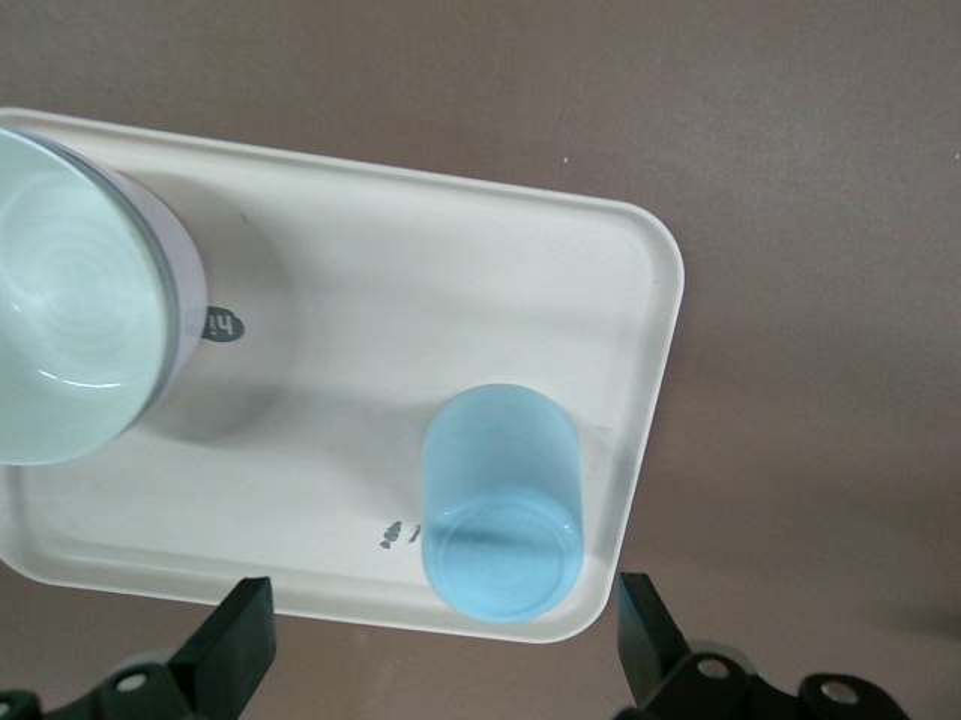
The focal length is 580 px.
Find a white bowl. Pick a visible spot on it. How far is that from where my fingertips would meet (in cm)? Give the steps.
Where the fingertips would meet: pixel (448, 586), depth: about 16.4 cm
White bowl: pixel (68, 338), depth: about 24.1 cm
Ahead = object depth - fingertip depth = 24.1 - 16.4 = 7.7 cm
Right of the fingertips: about -16.4 cm
Down from the fingertips: about -7.4 cm
Distance = sqrt(ahead^2 + right^2 + down^2) = sqrt(7.7^2 + (-16.4)^2 + (-7.4)^2) = 19.6 cm
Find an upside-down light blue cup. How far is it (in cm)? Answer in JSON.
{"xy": [499, 500], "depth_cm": 19.0}
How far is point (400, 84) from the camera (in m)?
0.231
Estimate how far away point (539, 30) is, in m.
0.226
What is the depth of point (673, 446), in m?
0.277
